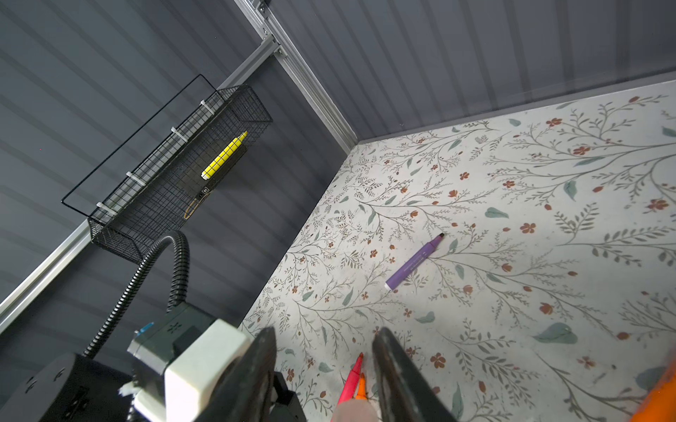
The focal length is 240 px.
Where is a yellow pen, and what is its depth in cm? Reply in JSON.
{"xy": [224, 155], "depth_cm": 46.1}
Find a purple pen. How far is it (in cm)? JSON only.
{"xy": [414, 263], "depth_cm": 37.8}
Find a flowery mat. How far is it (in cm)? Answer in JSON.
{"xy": [548, 183], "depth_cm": 33.0}
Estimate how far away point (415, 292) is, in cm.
35.9
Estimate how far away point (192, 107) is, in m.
0.563
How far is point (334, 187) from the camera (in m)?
0.714
